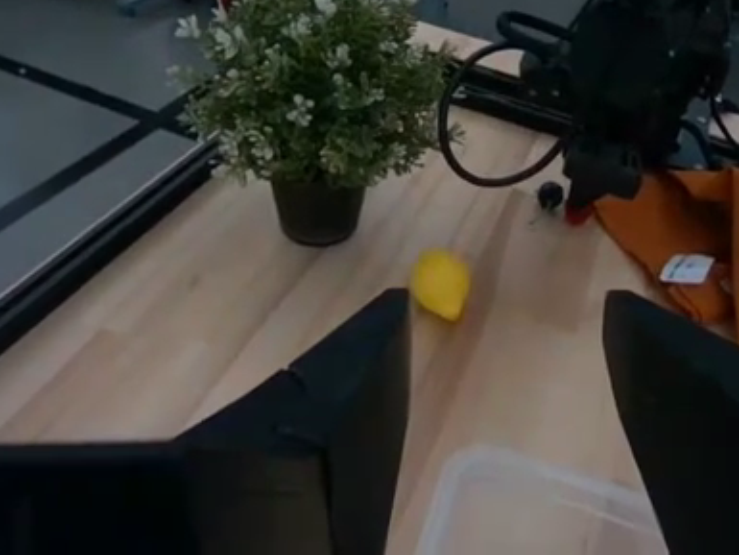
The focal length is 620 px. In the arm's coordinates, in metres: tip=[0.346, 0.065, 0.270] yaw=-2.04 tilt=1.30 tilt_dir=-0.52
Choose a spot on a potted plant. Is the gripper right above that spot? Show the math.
Potted plant: pixel (319, 85)
Spot straight below the gripper: below the image
Error right in the image ≈ -0.079 m
Error up in the image ≈ 0.283 m
Image right, in the arm's axes = (cos(yaw), sin(yaw)) = (cos(-2.04), sin(-2.04)) = (-0.452, -0.892)
Image up, in the arm's axes = (-sin(yaw), cos(yaw)) = (0.892, -0.452)
Move = error right * image right + error up * image up = -0.079 * (-0.452, -0.892) + 0.283 * (0.892, -0.452) = (0.288, -0.057) m
Target = tip + move = (0.346, 0.065) + (0.288, -0.057) = (0.634, 0.008) m
Distance to move = sqrt(0.288^2 + (-0.057)^2) = 0.294 m
Lined up (within 0.02 m)? 0.294 >= 0.02, so no
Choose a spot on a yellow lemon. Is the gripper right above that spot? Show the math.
Yellow lemon: pixel (442, 275)
Spot straight below the gripper: below the image
Error right in the image ≈ 0.019 m
Error up in the image ≈ 0.271 m
Image right, in the arm's axes = (cos(yaw), sin(yaw)) = (cos(-2.04), sin(-2.04)) = (-0.452, -0.892)
Image up, in the arm's axes = (-sin(yaw), cos(yaw)) = (0.892, -0.452)
Move = error right * image right + error up * image up = 0.019 * (-0.452, -0.892) + 0.271 * (0.892, -0.452) = (0.233, -0.139) m
Target = tip + move = (0.346, 0.065) + (0.233, -0.139) = (0.579, -0.074) m
Distance to move = sqrt(0.233^2 + (-0.139)^2) = 0.271 m
Lined up (within 0.02 m)? 0.271 >= 0.02, so no
